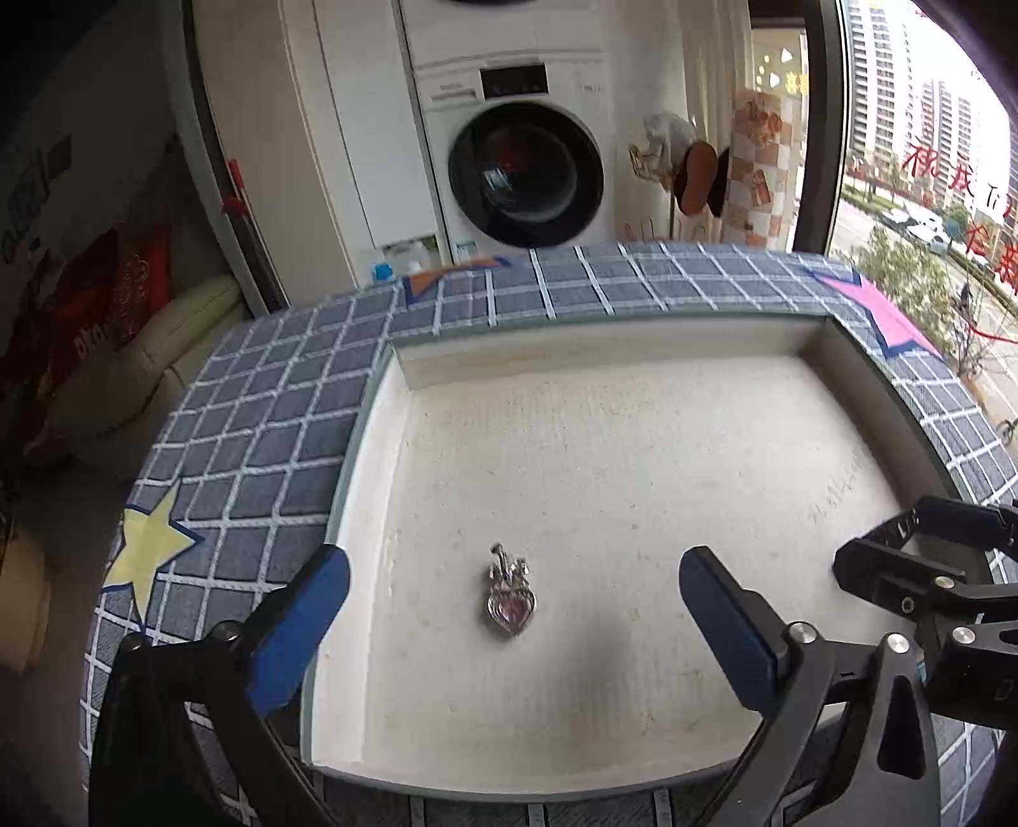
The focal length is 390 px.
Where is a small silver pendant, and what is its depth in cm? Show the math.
Pixel: (510, 598)
Edges: (489, 588), (531, 591)
Size in the image = sqrt((531 - 489)^2 + (591 - 588)^2) = 42 px
True size ≈ 1.6 cm
Distance from the camera = focal length * true size / size in the image = 390 * 1.6 / 42 = 14.9 cm
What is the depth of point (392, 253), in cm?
127.1
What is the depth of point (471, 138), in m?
0.94
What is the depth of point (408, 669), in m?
0.13
